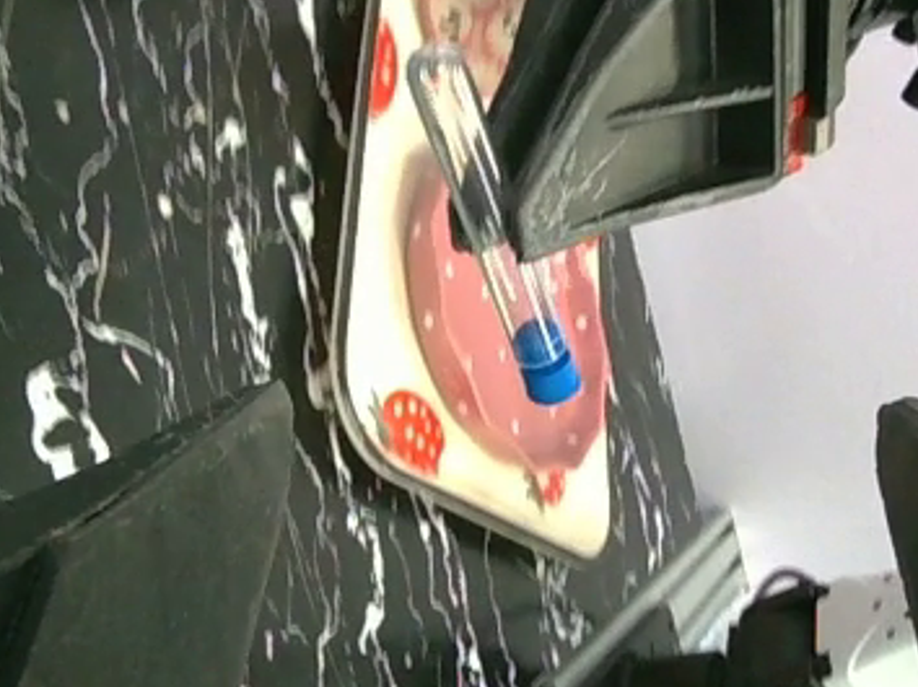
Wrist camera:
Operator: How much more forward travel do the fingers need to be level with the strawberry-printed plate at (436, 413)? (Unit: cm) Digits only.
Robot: 19.4
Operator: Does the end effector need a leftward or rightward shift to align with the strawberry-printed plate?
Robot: left
